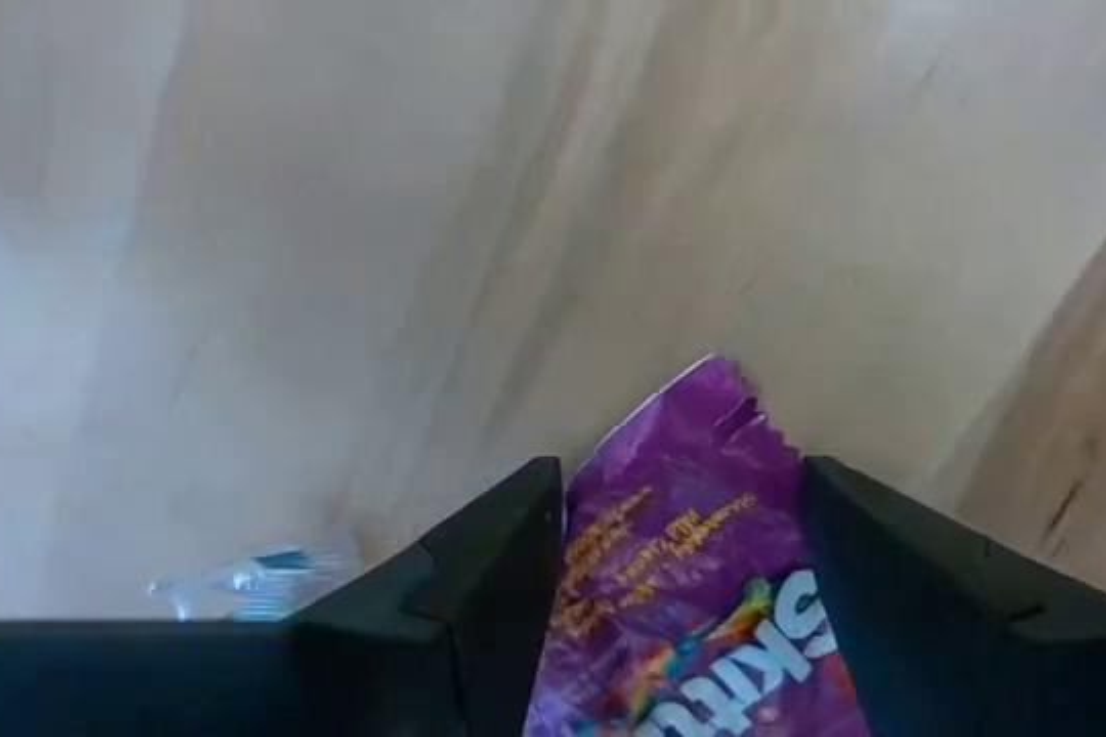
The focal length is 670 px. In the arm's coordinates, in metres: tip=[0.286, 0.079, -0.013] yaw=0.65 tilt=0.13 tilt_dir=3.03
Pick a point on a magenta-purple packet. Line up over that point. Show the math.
Magenta-purple packet: at (676, 574)
Going straight down, the gripper lands at: (692, 489)
Error right in the picture ≈ -0.002 m
Error up in the picture ≈ -0.011 m
Picture right, in the arm's axes = (cos(yaw), sin(yaw)) = (cos(0.65), sin(0.65)) = (0.796, 0.605)
Picture up, in the arm's axes = (-sin(yaw), cos(yaw)) = (-0.605, 0.796)
Move = error right × picture right + error up × picture up = -0.002 × (0.796, 0.605) + (-0.011) × (-0.605, 0.796) = (0.005, -0.010) m
Goal = tip + move = (0.286, 0.079) + (0.005, -0.010) = (0.291, 0.069) m
Distance to move = √(0.005² + (-0.010)²) = 0.011 m
Lined up to begin with (within 0.02 m)? 0.011 < 0.02, so yes
